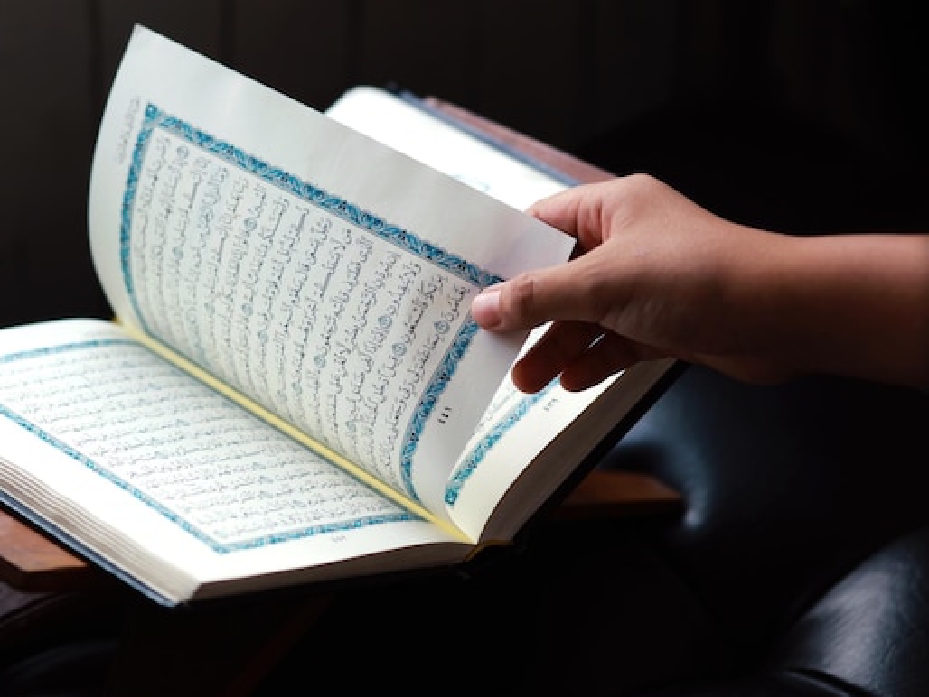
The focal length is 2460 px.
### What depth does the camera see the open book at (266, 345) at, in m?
1.030 m.

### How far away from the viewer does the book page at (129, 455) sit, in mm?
993 mm.

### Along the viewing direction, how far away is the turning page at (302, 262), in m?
1.003 m.

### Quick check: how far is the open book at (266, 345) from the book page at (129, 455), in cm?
8.0 cm.

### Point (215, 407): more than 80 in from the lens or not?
Nope.

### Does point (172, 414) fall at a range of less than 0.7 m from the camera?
Nope.

